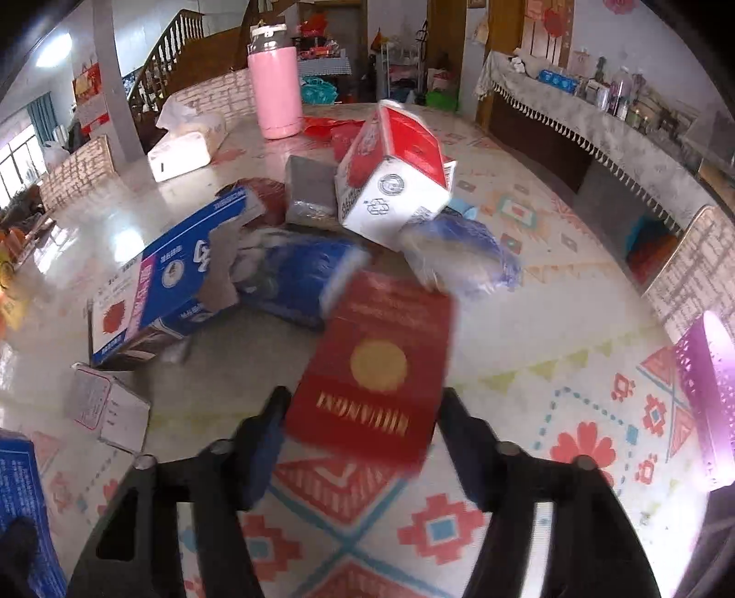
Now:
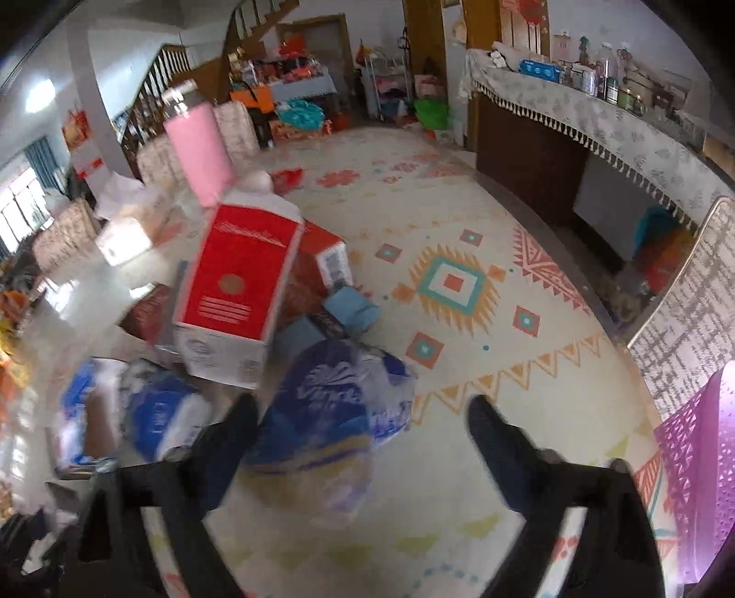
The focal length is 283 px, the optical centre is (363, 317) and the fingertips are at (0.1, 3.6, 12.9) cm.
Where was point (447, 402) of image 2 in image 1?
[534, 275]
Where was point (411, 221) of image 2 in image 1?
[475, 170]
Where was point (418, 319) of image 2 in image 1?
[501, 226]
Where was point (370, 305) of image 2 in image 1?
[471, 206]
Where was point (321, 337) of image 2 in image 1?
[447, 218]
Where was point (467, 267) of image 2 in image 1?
[524, 204]
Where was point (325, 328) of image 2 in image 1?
[449, 213]
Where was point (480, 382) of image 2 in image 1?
[551, 268]
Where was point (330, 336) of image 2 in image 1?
[454, 217]
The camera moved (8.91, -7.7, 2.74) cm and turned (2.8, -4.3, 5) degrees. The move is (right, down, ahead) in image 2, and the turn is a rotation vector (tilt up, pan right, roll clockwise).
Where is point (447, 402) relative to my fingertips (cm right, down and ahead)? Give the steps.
In image 1: (534, 275)
Lens distortion: too large to triangulate
Estimated depth ≈ 13.8 cm
Right of the camera ≈ 4.4 cm
Down from the camera ≈ 4.4 cm
From the fingertips = (right, down, depth) - fingertips = (4.4, 4.4, 13.8) - (0.1, 3.6, 12.9) = (4.3, 0.8, 0.9) cm
Between the fingers? maybe
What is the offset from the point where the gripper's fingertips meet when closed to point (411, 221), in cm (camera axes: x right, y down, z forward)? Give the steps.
In image 1: (475, 170)
Lens distortion: too large to triangulate
Estimated depth ≈ 23.9 cm
Right of the camera ≈ 4.3 cm
Down from the camera ≈ -8.6 cm
From the fingertips = (right, down, depth) - fingertips = (4.3, -8.6, 23.9) - (0.1, 3.6, 12.9) = (4.2, -12.2, 11.0) cm
Between the fingers? no
